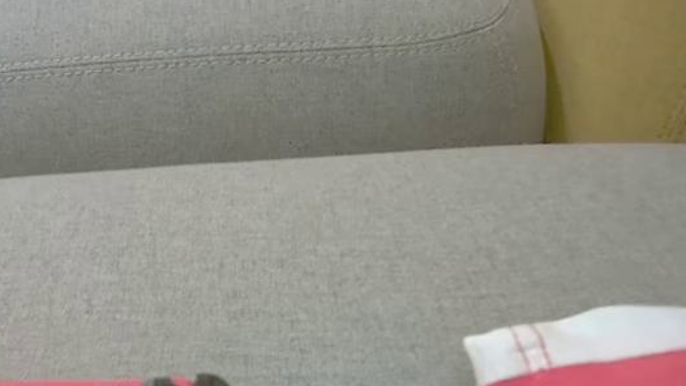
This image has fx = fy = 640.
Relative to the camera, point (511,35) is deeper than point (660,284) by 22.3 cm.
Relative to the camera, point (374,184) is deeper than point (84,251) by 5.0 cm.
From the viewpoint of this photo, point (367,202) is 24.8 cm away.
